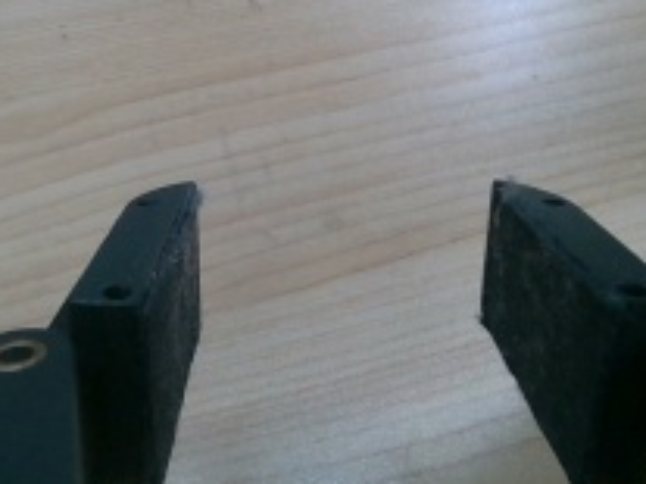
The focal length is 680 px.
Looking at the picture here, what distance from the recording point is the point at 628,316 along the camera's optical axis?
0.073m

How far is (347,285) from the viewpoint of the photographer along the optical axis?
16.0 centimetres

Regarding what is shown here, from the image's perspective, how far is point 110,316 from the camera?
72mm

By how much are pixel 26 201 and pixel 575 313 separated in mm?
143

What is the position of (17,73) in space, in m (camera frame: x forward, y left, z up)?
(0.204, 0.096, 0.053)

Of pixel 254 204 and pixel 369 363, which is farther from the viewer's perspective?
pixel 254 204

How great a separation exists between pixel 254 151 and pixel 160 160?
26mm

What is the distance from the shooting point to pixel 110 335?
0.240 feet

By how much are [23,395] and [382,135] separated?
0.142 m

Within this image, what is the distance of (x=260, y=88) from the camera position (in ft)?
0.658

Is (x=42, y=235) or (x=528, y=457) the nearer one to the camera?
(x=528, y=457)

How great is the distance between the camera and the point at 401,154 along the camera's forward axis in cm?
18.5

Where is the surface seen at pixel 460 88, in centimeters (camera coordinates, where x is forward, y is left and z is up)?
(20.2, -4.0, 4.6)

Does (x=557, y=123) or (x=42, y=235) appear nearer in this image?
(x=42, y=235)

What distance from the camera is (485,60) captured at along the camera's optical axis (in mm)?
209

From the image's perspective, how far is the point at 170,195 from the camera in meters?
0.100

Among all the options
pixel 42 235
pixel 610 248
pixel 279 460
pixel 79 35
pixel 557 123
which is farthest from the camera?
pixel 79 35

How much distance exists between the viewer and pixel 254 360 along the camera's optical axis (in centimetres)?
14.8

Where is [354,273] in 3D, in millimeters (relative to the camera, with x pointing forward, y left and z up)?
(162, -7, -7)

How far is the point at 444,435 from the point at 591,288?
7.2 centimetres

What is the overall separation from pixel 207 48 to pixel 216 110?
2.9 centimetres

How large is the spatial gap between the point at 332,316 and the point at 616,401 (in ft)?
0.275

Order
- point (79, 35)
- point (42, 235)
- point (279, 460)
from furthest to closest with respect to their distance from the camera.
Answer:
point (79, 35)
point (42, 235)
point (279, 460)
